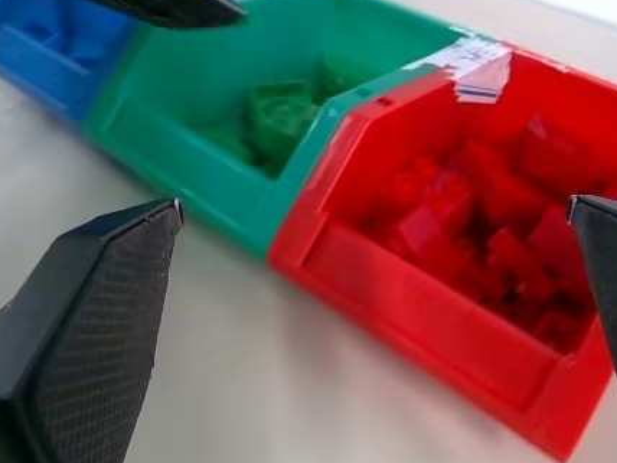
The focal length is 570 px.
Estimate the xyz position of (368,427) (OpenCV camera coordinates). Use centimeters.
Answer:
(2.0, 6.4, 19.1)

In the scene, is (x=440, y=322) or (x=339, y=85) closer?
(x=440, y=322)

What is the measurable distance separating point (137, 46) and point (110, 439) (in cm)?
21.7

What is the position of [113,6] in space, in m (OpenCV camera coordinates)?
(-0.072, -0.083, 0.208)

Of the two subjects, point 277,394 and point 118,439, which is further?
point 277,394

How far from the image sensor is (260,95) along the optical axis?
12.19 inches

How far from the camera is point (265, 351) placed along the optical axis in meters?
0.215

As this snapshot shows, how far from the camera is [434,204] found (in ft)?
0.733

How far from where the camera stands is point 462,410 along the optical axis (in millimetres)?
196

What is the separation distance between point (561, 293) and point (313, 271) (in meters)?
0.093

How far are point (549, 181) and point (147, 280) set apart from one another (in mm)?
210

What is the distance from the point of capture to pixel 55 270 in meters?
0.070

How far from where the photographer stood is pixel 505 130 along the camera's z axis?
0.938ft

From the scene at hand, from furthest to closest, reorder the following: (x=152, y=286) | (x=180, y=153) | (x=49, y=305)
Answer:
(x=180, y=153)
(x=152, y=286)
(x=49, y=305)

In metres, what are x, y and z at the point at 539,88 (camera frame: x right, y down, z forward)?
(0.117, -0.072, 0.275)

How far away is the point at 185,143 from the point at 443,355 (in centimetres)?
13.4

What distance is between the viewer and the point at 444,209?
22.5cm

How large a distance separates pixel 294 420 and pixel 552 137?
6.42 inches

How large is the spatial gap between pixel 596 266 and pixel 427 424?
0.116m

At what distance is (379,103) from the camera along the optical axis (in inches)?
8.69

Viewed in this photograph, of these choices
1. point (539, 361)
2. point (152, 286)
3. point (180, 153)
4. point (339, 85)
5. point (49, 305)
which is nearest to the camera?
point (49, 305)

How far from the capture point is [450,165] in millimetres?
250
